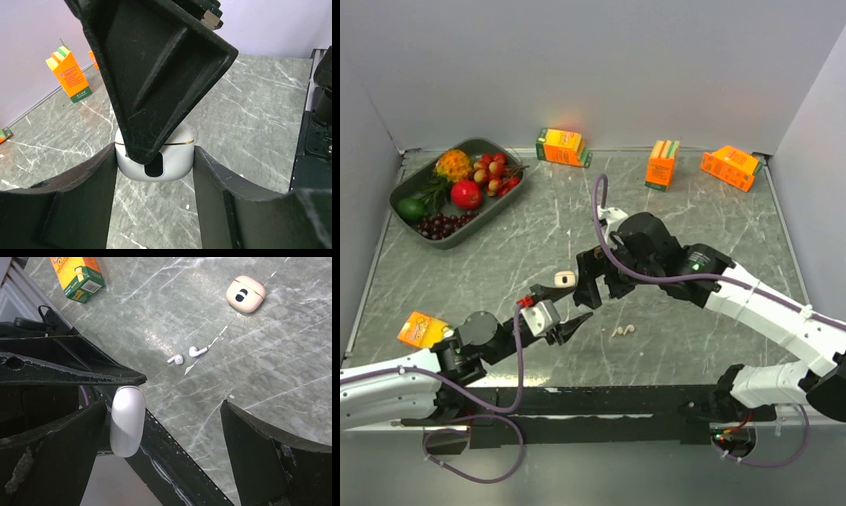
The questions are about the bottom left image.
Side offset from my fingertips to the case at column 127, row 420?
left 2.3 cm
